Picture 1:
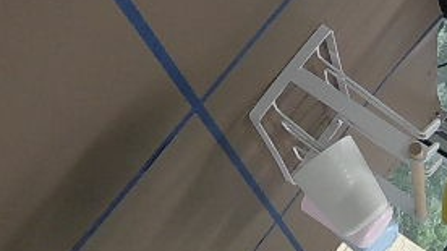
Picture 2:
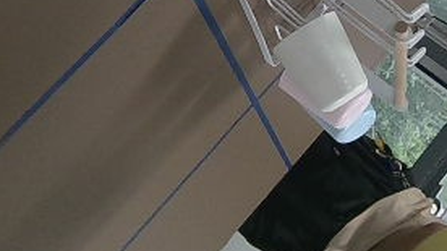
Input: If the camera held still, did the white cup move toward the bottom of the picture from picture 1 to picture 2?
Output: no
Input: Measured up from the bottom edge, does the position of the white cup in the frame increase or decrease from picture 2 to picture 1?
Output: decrease
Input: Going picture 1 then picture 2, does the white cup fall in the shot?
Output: no
